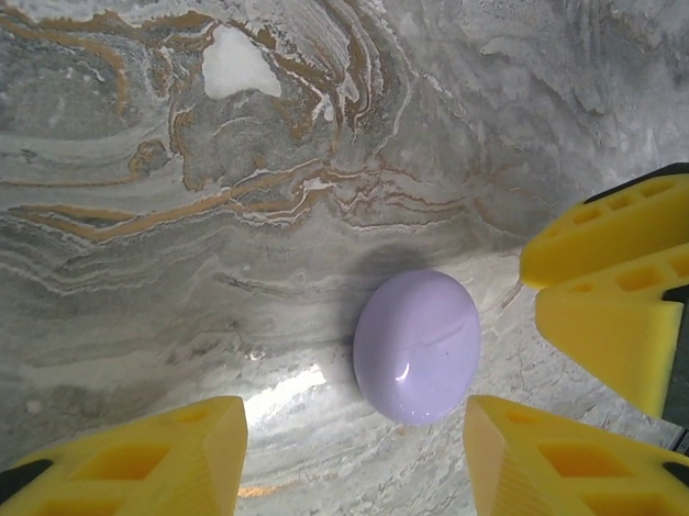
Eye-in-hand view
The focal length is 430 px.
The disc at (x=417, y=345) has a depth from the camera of 12.8 cm.
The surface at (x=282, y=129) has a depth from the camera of 12.1 cm.
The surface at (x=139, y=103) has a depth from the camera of 9.7 cm.
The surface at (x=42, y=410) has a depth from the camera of 8.7 cm.
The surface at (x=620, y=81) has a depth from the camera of 26.6 cm.
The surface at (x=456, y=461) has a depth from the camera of 17.5 cm.
